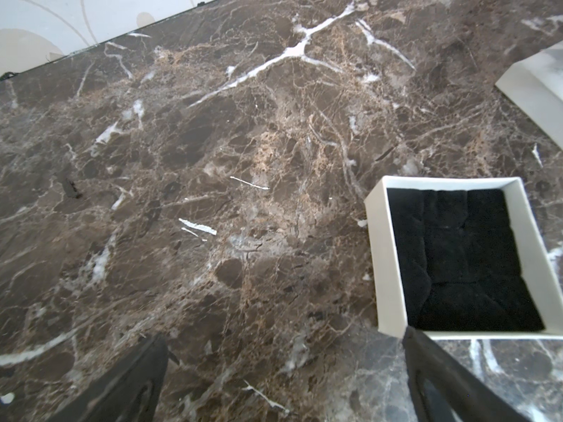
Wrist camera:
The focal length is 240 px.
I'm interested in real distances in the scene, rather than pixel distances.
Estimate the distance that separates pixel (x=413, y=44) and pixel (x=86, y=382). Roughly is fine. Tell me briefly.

About 0.32 m.

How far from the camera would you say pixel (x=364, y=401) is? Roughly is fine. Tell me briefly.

I'd say 0.12 m.

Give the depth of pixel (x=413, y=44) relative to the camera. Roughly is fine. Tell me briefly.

I'd say 0.20 m.

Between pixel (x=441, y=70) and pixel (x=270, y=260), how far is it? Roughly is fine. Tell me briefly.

Around 0.20 m, point to point.

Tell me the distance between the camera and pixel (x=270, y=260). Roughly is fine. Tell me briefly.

About 0.14 m from the camera.

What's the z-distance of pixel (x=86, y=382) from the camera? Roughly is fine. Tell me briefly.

Its depth is about 0.12 m.

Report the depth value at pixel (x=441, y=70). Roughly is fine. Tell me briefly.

Estimated at 0.19 m.

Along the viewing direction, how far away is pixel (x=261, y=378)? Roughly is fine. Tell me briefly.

Depth: 0.12 m.

